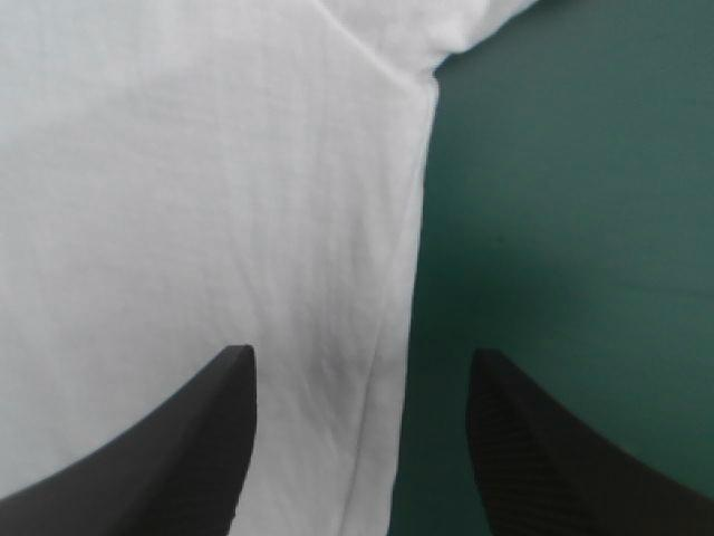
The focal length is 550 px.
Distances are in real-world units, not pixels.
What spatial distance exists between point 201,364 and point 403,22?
0.342 feet

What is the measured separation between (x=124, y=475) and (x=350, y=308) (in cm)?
8.2

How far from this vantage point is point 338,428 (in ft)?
0.499

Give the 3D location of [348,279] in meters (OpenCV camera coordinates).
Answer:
(-0.002, 0.010, 0.147)

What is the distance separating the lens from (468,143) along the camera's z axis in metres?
0.140

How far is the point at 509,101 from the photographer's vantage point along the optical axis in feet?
0.452

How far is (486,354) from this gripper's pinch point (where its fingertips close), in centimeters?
2.8

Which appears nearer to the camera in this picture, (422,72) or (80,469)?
(80,469)

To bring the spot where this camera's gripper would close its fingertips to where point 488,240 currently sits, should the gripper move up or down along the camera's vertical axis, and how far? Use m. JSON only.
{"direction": "up", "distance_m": 0.033}

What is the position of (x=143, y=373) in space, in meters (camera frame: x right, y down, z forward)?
(-0.058, 0.036, 0.152)

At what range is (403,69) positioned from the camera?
0.139 meters

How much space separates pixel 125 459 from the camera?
2.98 inches

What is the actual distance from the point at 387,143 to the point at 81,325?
9.6cm

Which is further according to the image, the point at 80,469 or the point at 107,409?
the point at 107,409

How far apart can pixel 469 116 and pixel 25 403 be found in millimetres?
144

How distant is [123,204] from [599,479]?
0.412 ft

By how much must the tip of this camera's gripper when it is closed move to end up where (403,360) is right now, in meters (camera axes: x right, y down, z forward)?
(0.012, 0.000, 0.026)

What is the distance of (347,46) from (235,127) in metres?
0.035

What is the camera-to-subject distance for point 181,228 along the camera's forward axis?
14.6 centimetres

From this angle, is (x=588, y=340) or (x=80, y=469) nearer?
(x=80, y=469)

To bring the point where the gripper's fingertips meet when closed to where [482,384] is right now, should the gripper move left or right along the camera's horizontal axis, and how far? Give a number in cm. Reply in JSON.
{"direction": "right", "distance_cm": 2.4}

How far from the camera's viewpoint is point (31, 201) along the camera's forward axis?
0.149m

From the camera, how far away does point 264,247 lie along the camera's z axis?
5.81 inches

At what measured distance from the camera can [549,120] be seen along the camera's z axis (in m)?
0.138

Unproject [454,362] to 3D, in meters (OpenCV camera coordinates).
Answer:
(0.027, 0.032, 0.148)
